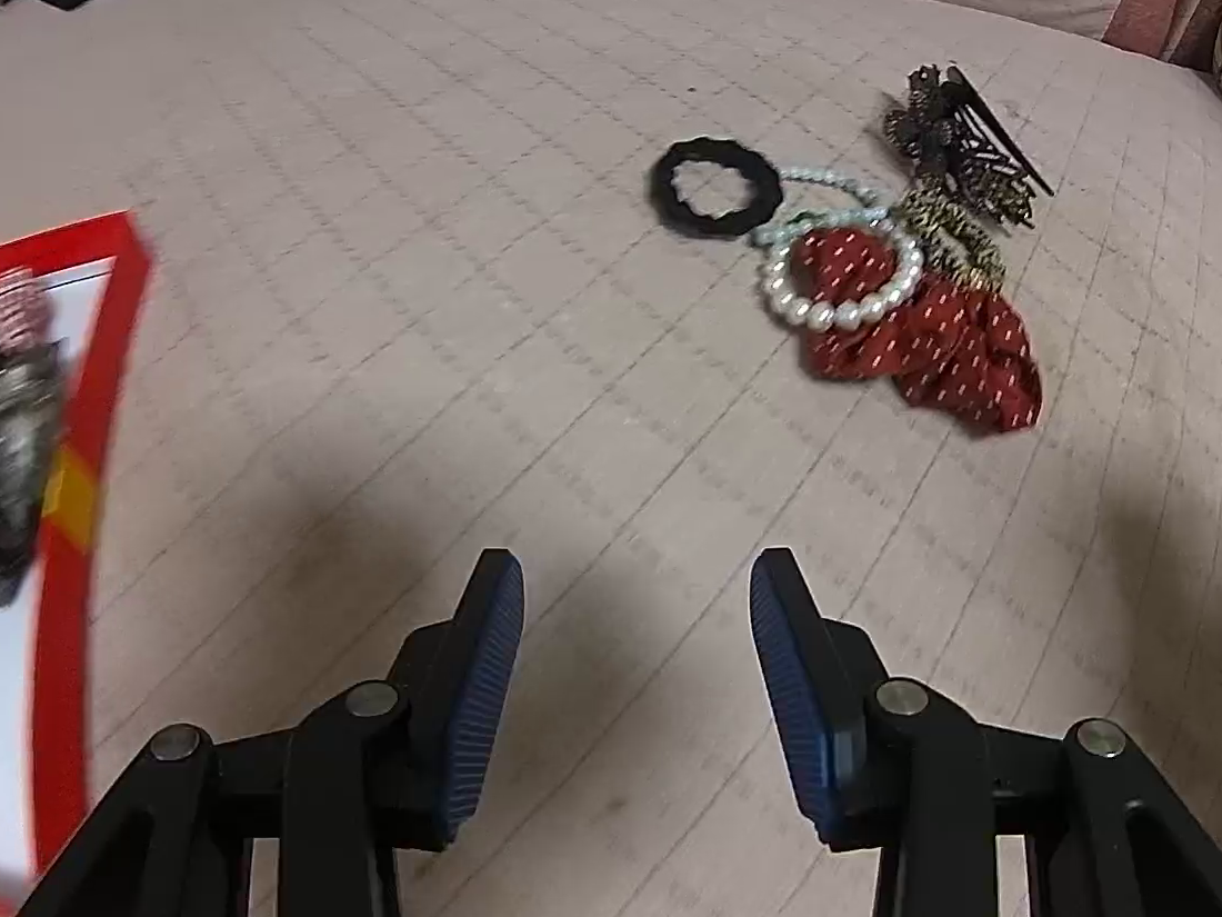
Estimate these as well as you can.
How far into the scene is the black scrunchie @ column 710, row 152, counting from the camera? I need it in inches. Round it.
Around 11 in.
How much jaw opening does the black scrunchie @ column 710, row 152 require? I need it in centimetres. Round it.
Around 5 cm.
